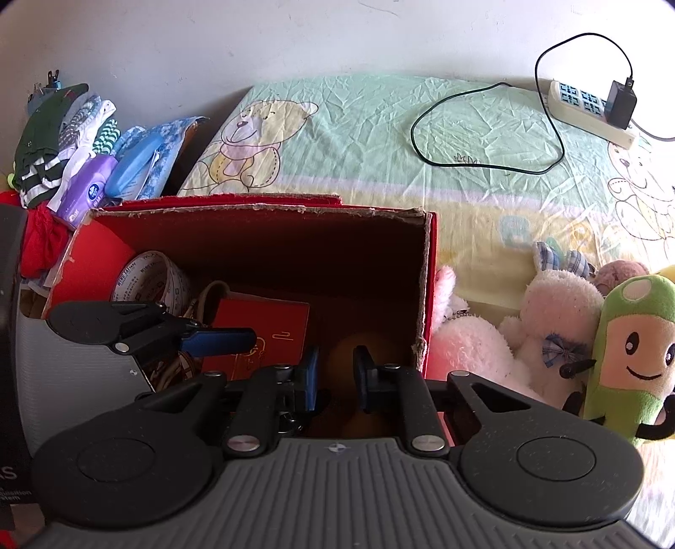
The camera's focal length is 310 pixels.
[request] How far is the spot at (265,434) from me, looking through this camera? (in mm) Reply in plain English.
[reply] That's 58 millimetres.
[request] camera to the spot at (376,273) distance pls
(in mm) Reply in plain English.
[reply] That's 215 millimetres.
[request] Is it the case that the spot at (338,134) is closer to the camera than the spot at (319,428)?
[reply] No.
[request] how far the spot at (411,90) from the spot at (338,134)
(in mm) Reply in plain English.
[reply] My estimate is 151 millimetres.
[request] Range to the spot at (447,290)? (in mm) Reply in plain English.
[reply] About 174 millimetres.
[request] Is the spot at (471,64) less than 900 millimetres away from where the picture was taken?
[reply] Yes.
[request] How far into the scene is the spot at (411,90), counting from the camera? (in mm) Reply in plain English.
[reply] 415 millimetres or so.
[request] In three-dimensional space, how far apart are the spot at (471,64) and the spot at (447,290)? (in mm) Reply in plain English.
[reply] Somewhere around 433 millimetres.
